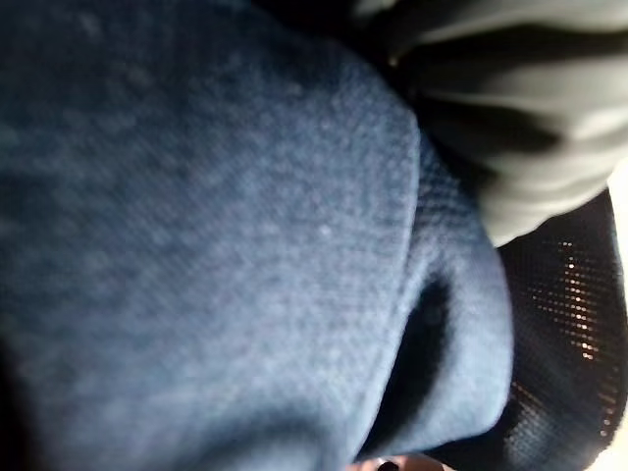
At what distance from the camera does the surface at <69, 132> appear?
4.1 centimeters.
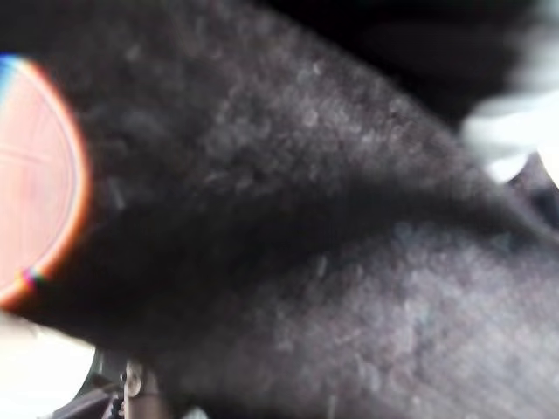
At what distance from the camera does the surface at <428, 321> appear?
6.1 centimeters.
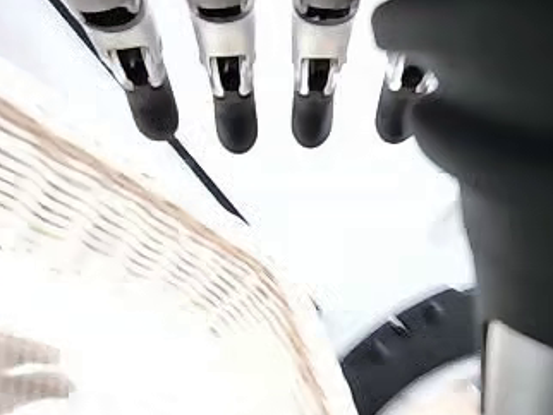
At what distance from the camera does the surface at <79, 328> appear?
22.0 centimeters.
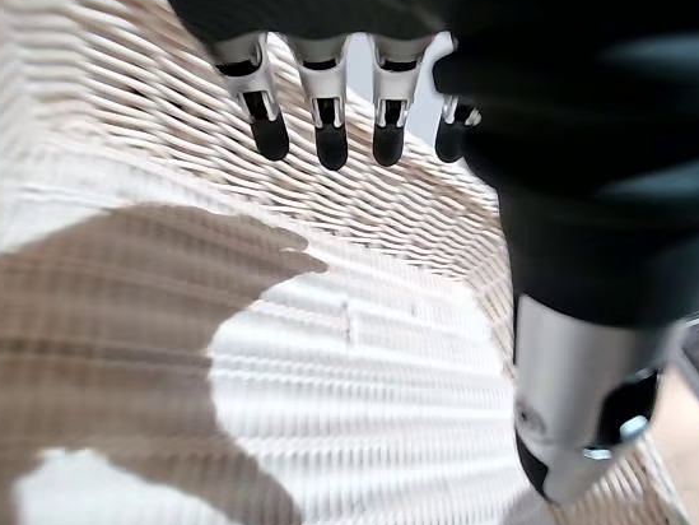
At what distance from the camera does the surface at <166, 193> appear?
18.1 centimeters.
